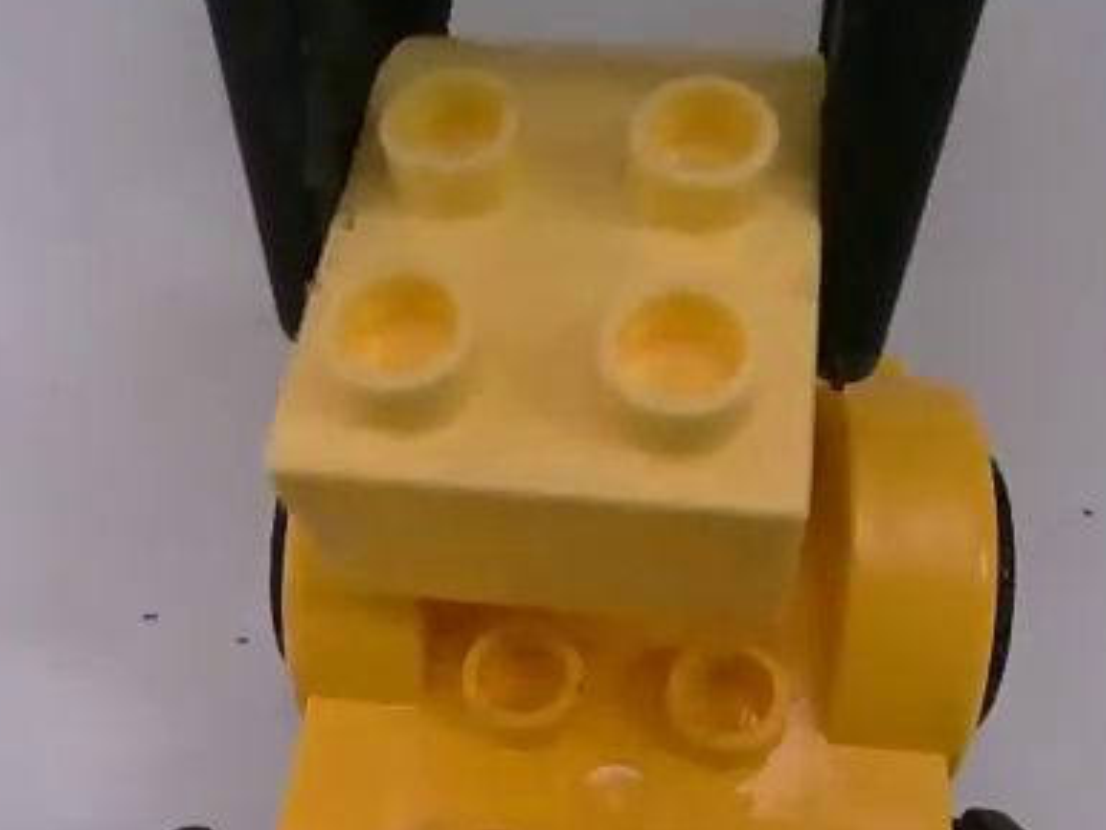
Q1. Let me know whether the pale yellow block near [547, 397] exceeds 0.02 m in width.
A1. Yep

